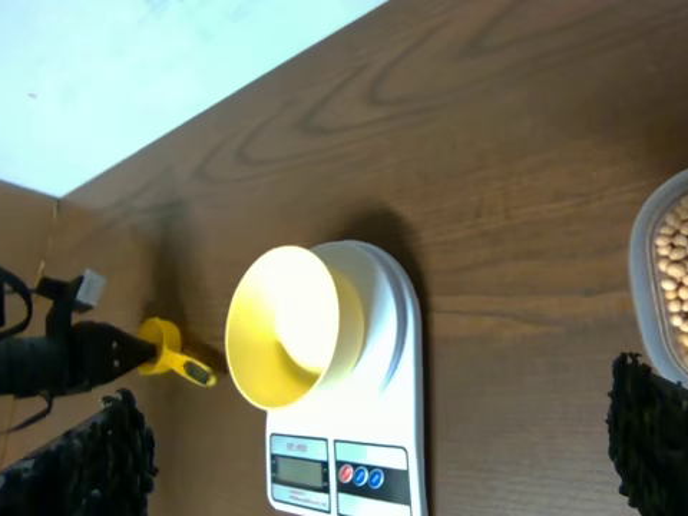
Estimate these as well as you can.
Relative to the camera, is the point at (3, 370) nearer than the point at (622, 159)? Reply YES or NO.
NO
Farther one, the point at (320, 384) or the point at (429, 222)?
The point at (429, 222)
Which of the point at (267, 463) and the point at (473, 389) is the camera farther from?
The point at (267, 463)
Please estimate how far the point at (429, 222) lies from the point at (3, 370). [mm]
412 mm
Distance, the point at (267, 463) to the point at (473, 389) (mm)?
198 mm
Quick one: depth of the point at (268, 217) (mm)?
515 mm
